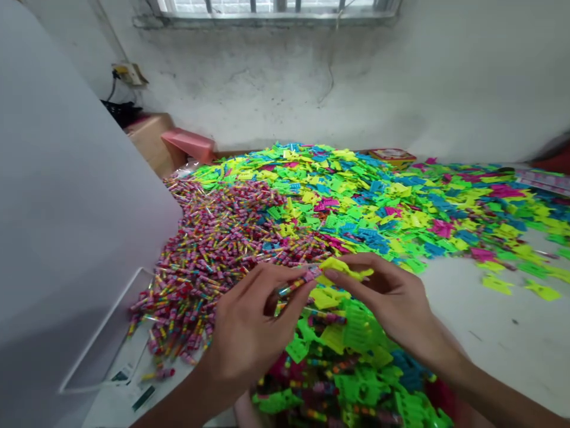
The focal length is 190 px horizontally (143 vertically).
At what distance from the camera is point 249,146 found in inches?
41.35

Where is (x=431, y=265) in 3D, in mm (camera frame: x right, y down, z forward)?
(423, 198, 568)

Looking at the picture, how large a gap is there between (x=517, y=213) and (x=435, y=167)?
1.769 feet

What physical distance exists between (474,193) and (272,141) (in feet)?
3.191

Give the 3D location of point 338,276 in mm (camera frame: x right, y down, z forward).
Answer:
(56, 89, 206)

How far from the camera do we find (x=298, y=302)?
182 mm

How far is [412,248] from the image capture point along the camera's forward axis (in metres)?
0.600

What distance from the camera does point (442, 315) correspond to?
1.458 feet

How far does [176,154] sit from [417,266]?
1.132 m

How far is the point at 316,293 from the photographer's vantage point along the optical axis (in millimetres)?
301

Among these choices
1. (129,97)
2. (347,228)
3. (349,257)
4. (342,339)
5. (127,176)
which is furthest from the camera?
(129,97)

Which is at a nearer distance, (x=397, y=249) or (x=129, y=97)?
(x=397, y=249)

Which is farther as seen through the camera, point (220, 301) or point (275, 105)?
point (275, 105)

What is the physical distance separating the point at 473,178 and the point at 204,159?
1.268 m

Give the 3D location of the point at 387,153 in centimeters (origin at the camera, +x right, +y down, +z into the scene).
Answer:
(55.7, -43.9, 104.9)

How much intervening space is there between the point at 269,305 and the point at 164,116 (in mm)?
1090

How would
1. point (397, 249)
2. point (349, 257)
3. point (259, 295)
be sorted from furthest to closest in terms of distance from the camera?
1. point (397, 249)
2. point (349, 257)
3. point (259, 295)

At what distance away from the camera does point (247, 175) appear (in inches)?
26.54

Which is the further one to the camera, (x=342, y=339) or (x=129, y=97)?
(x=129, y=97)

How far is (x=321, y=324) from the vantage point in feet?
0.899

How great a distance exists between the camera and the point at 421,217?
2.190ft

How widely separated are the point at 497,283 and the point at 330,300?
55.9 centimetres

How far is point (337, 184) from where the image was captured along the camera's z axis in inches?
28.42
